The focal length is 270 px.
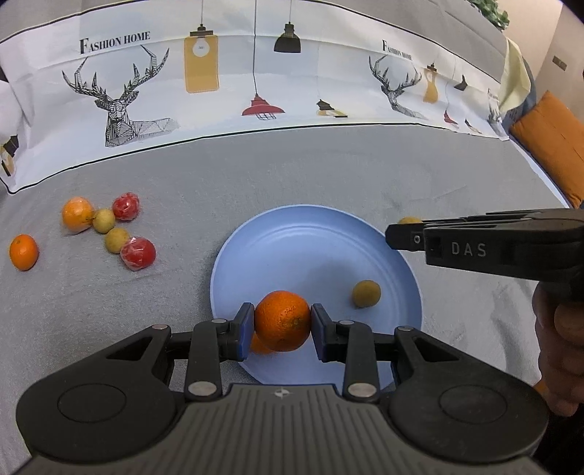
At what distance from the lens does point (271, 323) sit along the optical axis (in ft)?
0.453

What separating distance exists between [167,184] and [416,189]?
0.364 metres

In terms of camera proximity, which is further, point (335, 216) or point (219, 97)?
point (219, 97)

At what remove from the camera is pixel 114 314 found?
0.204m

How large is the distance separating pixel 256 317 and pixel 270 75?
0.479 m

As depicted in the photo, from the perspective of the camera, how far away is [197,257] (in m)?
0.259

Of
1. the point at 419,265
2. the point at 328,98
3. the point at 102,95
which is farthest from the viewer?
the point at 328,98

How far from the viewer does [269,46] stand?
41.4 centimetres

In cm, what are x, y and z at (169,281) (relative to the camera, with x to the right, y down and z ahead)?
(-10.8, 3.5, 23.7)

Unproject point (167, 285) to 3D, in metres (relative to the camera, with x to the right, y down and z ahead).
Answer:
(-0.109, 0.039, 0.234)

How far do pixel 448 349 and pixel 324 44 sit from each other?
0.581m

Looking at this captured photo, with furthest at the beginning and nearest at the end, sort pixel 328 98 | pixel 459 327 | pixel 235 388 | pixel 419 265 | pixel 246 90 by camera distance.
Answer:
pixel 328 98
pixel 246 90
pixel 419 265
pixel 459 327
pixel 235 388

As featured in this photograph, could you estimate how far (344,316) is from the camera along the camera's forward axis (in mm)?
244

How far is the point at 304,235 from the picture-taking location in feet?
0.949

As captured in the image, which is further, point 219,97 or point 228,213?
point 219,97

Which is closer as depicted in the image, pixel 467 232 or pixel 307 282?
pixel 467 232

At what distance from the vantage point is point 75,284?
209 mm

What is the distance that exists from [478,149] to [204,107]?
2.315 ft

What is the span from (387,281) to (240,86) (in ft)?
1.369

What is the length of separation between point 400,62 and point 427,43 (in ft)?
0.430

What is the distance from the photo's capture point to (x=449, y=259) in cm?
11.3

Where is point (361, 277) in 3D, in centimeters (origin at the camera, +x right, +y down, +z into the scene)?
(8.0, 3.4, 27.3)

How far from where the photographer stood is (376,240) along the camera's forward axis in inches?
11.25
